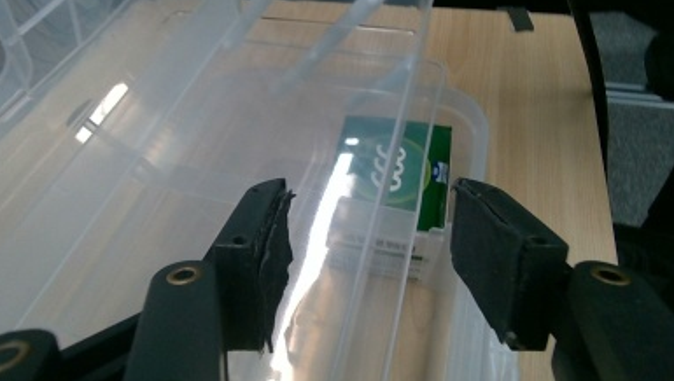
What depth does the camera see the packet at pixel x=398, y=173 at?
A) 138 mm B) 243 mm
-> B
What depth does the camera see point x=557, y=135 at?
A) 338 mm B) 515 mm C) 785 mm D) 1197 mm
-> A
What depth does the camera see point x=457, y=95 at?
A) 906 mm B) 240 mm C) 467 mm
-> B
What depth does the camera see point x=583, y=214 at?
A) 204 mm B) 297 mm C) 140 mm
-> B
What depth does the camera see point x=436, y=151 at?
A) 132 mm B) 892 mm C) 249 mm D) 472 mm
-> C
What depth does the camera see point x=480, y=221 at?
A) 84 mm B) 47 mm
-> A
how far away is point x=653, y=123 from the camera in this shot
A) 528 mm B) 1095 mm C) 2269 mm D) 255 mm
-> B
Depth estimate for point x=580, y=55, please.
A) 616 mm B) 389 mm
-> B
